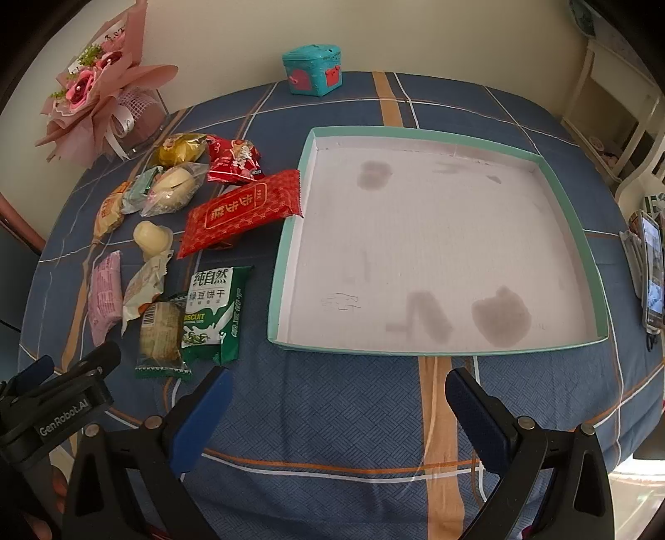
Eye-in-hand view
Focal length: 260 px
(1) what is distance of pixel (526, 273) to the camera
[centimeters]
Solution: 18.5
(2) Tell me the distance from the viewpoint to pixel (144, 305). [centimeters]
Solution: 18.7
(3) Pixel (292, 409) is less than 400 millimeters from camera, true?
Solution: yes
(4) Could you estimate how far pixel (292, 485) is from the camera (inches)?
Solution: 5.5
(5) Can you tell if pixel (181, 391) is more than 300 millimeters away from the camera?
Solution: no
